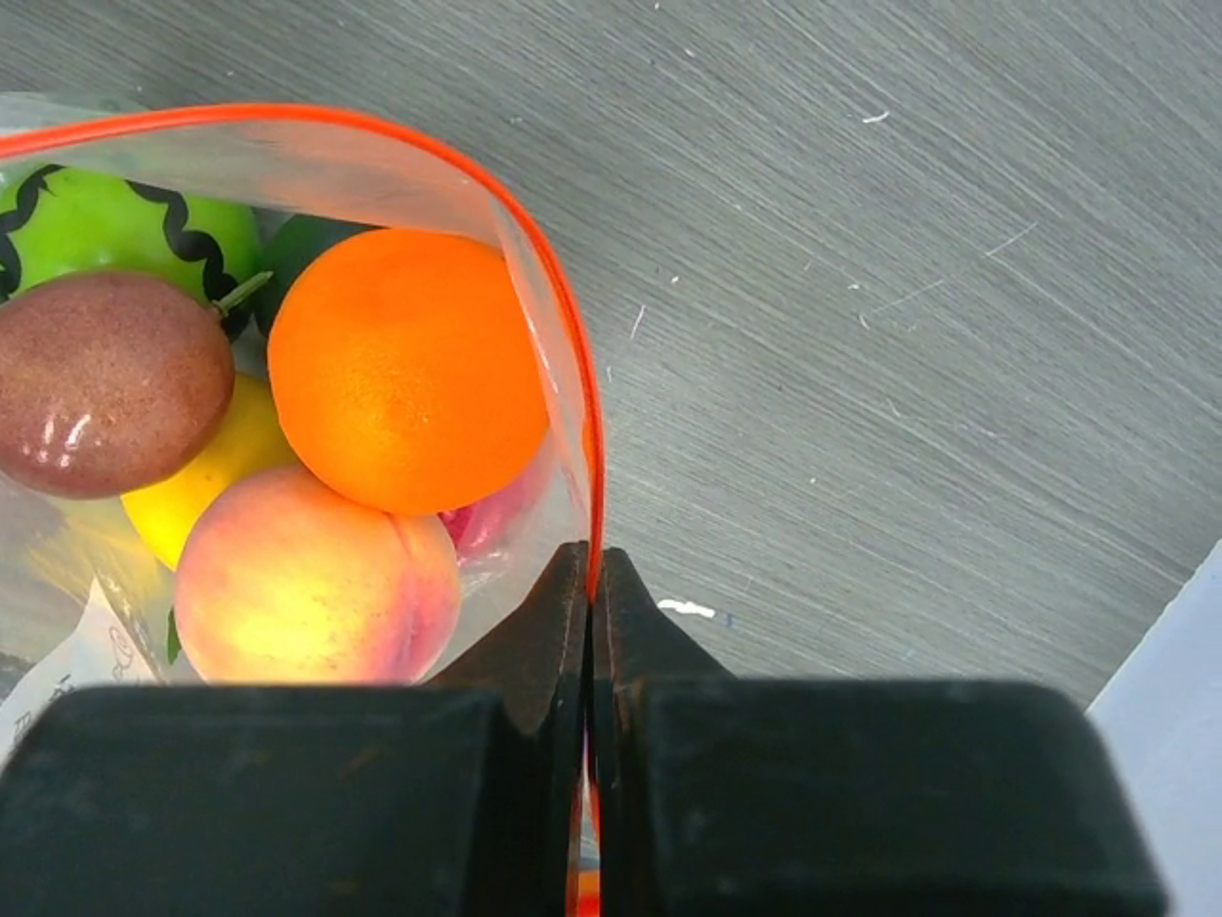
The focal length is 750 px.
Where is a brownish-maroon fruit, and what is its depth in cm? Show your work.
Pixel: (117, 363)
Edges: (117, 272), (117, 493)
Apparent size = 493 - 272 = 221 px
Real size ≈ 5.9 cm
Depth = focal length * real size / apparent size = 750 * 5.9 / 221 = 20.0 cm
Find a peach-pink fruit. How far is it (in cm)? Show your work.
Pixel: (302, 583)
Edges: (177, 576), (456, 572)
Apparent size = sqrt((456 - 177)^2 + (576 - 572)^2) = 279 px
Real size ≈ 7.4 cm
Depth = focal length * real size / apparent size = 750 * 7.4 / 279 = 19.9 cm
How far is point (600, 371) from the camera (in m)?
0.343
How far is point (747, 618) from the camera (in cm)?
40.2
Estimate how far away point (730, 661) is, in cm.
40.9
